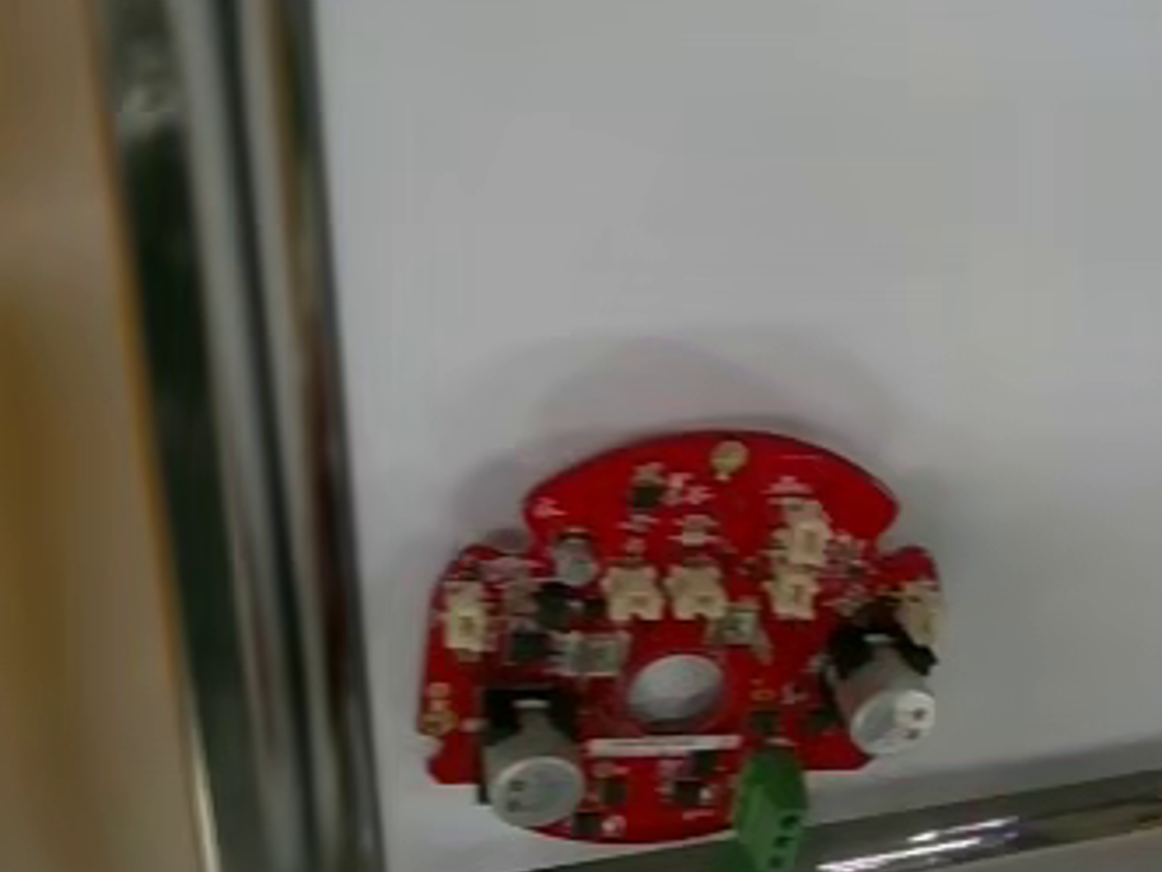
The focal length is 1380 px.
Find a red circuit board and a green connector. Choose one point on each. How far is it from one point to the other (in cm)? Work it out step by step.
Red circuit board: at (750, 558), depth ~ 23.2 cm
Green connector: at (768, 814), depth ~ 24.7 cm
Gap across the image ~ 4.9 cm
Depth gap = 24.7 - 23.2 = 1.5 cm
Total distance = sqrt(gap across the image**2 + depth gap**2) = sqrt(4.9**2 + 1.5**2) = 5.1 cm
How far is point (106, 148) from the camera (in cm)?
18.0
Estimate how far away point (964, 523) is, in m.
0.255
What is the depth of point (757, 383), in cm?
23.9
